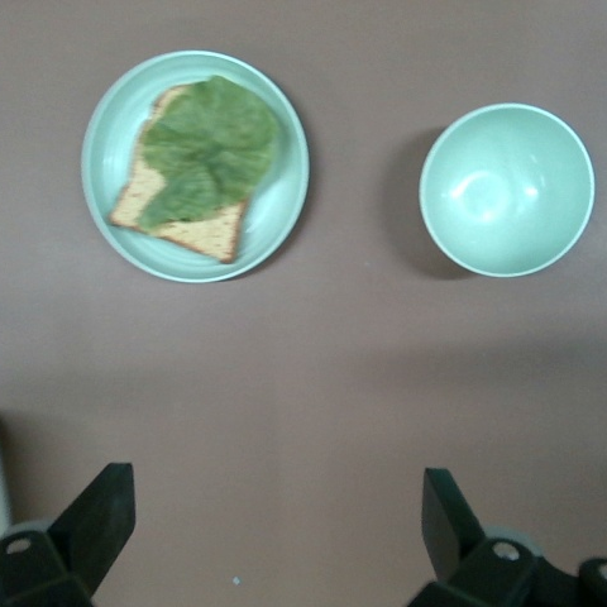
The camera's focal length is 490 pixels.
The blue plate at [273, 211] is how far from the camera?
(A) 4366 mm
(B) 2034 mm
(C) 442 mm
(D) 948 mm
C

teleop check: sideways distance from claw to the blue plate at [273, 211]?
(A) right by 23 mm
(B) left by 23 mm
B

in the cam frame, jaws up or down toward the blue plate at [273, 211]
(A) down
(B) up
B

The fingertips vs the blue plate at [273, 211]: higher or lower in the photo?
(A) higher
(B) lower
B

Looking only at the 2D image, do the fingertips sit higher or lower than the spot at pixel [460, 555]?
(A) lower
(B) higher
B

